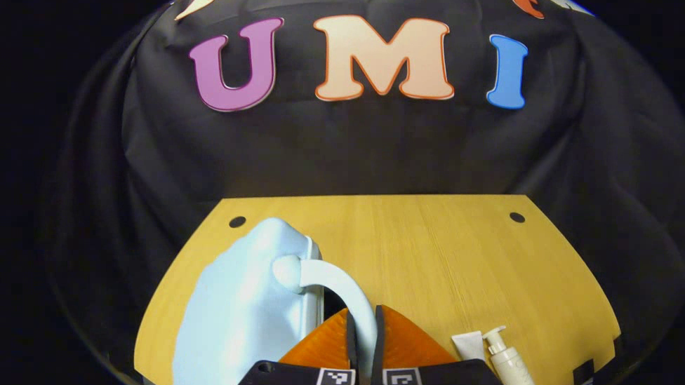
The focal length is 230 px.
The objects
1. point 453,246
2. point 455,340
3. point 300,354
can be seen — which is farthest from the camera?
point 453,246

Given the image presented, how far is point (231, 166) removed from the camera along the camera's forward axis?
2.141 ft

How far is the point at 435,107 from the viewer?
21.17 inches

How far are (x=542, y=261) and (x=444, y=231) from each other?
278 millimetres

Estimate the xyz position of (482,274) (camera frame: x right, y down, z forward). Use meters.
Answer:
(0.284, 0.186, 0.364)

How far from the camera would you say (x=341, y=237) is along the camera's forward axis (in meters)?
0.510

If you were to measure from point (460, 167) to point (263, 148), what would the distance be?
60.7 cm

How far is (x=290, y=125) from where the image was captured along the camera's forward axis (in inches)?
22.88

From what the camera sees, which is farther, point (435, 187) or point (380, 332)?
point (435, 187)

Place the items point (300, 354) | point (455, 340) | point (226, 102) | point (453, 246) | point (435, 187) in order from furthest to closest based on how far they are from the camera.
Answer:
point (435, 187)
point (226, 102)
point (453, 246)
point (455, 340)
point (300, 354)

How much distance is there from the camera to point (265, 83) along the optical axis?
1.648 feet

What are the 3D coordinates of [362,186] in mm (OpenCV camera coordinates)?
(62, -20, 697)

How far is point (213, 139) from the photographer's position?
594 millimetres

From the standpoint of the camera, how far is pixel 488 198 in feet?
1.999

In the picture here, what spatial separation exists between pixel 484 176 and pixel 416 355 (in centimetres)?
75.3

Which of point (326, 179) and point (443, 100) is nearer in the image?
point (443, 100)

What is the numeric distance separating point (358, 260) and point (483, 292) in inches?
10.59

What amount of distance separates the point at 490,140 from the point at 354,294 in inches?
27.17

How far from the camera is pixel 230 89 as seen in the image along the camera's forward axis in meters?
0.505

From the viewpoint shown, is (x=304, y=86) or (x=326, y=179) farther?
(x=326, y=179)

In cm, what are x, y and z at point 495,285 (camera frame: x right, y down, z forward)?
(30.2, 20.6, 33.2)

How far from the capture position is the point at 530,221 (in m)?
0.481

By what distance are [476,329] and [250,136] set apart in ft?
2.431
